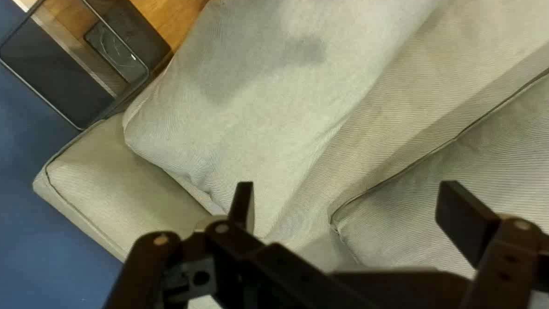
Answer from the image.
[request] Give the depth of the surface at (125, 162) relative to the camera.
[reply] 676 mm
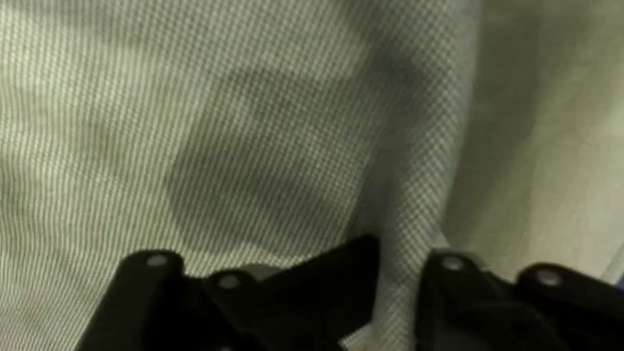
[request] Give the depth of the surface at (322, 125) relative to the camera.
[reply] 161 mm
